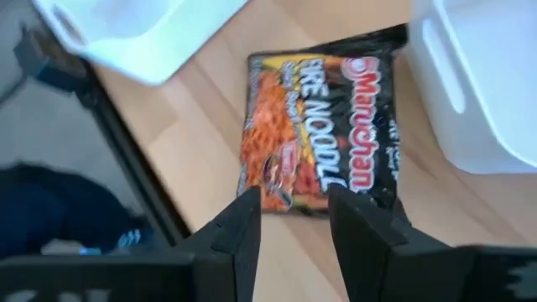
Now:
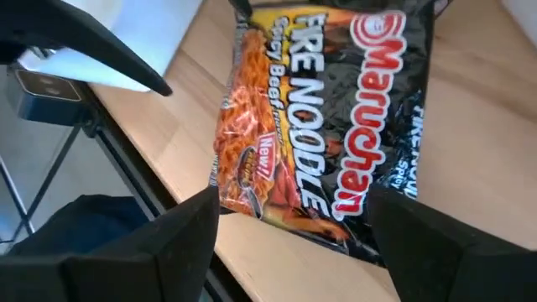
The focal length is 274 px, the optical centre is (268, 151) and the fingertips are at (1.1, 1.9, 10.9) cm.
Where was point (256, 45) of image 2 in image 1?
[271, 81]
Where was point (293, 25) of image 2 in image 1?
[298, 66]
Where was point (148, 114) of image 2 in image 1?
[149, 102]
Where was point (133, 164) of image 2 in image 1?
[128, 145]
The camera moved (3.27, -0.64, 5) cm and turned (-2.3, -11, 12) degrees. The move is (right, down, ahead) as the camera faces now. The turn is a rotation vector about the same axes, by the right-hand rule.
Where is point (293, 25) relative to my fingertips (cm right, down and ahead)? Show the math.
Same point in image 1: (298, 66)
Lens distortion: small
With the camera's turn undone = (298, 66) rotated by (2.3, 11, -12) degrees = (333, 40)
Shift in x = 333 - 293 = 40 px
Pixels from centre = 333 - 268 = 65 px
Depth = (focal length * move right - pixels from centre * move ahead) / shift = (274 * 3.27 - 65 * 5) / 40 = (895.98 - 325) / 40 = 570.98 / 40 = 14.3 cm
Right of the camera = (x - centre x) * depth / focal length = (293 - 268) * 14.3 / 274 = 1.3 cm
Down from the camera = (y - centre y) * depth / focal length = (25 - 151) * 14.3 / 274 = -6.6 cm
Offset = (right, down, depth) - fingertips = (1.3, -6.6, 14.3) - (1.1, 1.9, 10.9) = (0.2, -8.5, 3.4) cm
Between the fingers? no
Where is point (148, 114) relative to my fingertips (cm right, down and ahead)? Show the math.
Same point in image 1: (149, 102)
Lens distortion: small
With the camera's turn undone = (149, 102) rotated by (2.3, 11, -12) degrees = (198, 113)
Shift in x = 198 - 148 = 50 px
Pixels from centre = 198 - 268 = -70 px
Depth = (focal length * move right - pixels from centre * move ahead) / shift = (274 * 3.27 - (-70) * 5) / 50 = (895.98 - (-350)) / 50 = 1245.98 / 50 = 24.9 cm
Right of the camera = (x - centre x) * depth / focal length = (148 - 268) * 24.9 / 274 = -10.9 cm
Down from the camera = (y - centre y) * depth / focal length = (114 - 151) * 24.9 / 274 = -3.4 cm
Offset = (right, down, depth) - fingertips = (-10.9, -3.4, 24.9) - (1.1, 1.9, 10.9) = (-12.0, -5.3, 14.0) cm
Between the fingers? no
